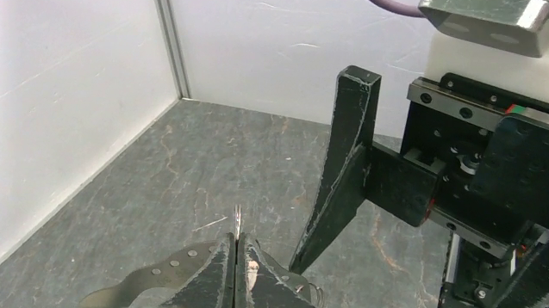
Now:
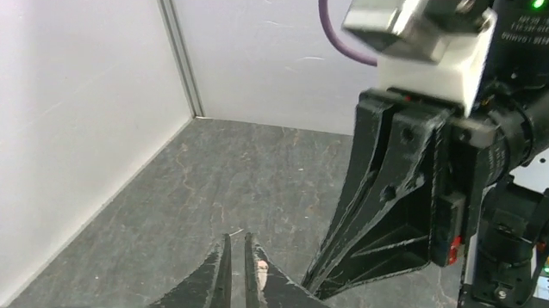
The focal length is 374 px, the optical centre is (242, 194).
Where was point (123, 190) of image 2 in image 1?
[104, 170]
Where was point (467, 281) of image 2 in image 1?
[448, 280]
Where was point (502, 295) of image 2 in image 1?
[482, 295]
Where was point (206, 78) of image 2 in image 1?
[195, 59]
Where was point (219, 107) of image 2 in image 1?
[207, 89]
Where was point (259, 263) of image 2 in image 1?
on the gripper
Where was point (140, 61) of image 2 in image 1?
[126, 35]
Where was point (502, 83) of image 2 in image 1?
moved
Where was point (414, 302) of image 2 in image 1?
[396, 298]
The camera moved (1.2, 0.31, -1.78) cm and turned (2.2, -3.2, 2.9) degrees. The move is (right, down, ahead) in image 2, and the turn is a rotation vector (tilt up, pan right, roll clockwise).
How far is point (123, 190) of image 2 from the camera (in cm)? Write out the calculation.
In image 1: (104, 170)
Lens distortion: small
Without the rotation = (104, 170) rotated by (-2.2, 3.2, -2.9) degrees = (127, 191)
Shift in x = 127 - 123 = 4 px, too small to triangulate
Depth by eye ≈ 86.7 cm
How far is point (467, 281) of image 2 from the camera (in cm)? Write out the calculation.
In image 1: (448, 280)
Lens distortion: small
Without the rotation = (448, 280) rotated by (-2.2, 3.2, -2.9) degrees = (483, 287)
Shift in x = 483 - 467 = 16 px
Pixels from centre = 483 - 242 = 241 px
Depth = (focal length · move right - pixels from centre · move ahead) / shift = (374 · 1.2 - 241 · (-1.78)) / 16 = (448.8 - (-428.98)) / 16 = 877.78 / 16 = 54.9 cm
